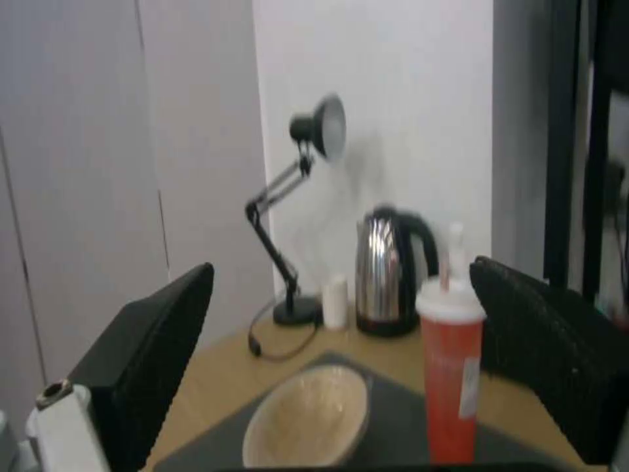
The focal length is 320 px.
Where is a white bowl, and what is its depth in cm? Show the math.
Location: (308, 423)
Endpoints: (252, 417), (367, 415)
Span in the image = √((367 − 252)² + (417 − 415)²) = 115 px
Physical span ≈ 16.3 cm
Depth = focal length × physical span ÷ span in the image = 320 × 16.3 ÷ 115 = 45.4 cm
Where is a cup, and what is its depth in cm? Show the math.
Location: (451, 313)
Endpoints: (425, 372), (479, 367)
Span in the image = √((479 − 425)² + (372 − 367)²) = 54 px
Physical span ≈ 6.6 cm
Depth = focal length × physical span ÷ span in the image = 320 × 6.6 ÷ 54 = 39.1 cm
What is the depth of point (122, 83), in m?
1.04
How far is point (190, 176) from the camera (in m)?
1.14
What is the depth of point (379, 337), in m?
0.78
